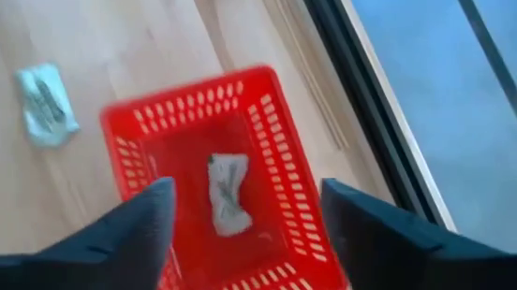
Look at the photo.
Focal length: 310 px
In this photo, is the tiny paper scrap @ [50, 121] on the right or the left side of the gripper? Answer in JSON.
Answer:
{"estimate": "left"}
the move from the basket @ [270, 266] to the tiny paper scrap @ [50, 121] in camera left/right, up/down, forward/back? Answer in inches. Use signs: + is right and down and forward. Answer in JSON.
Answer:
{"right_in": -6, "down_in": -4, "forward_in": 0}
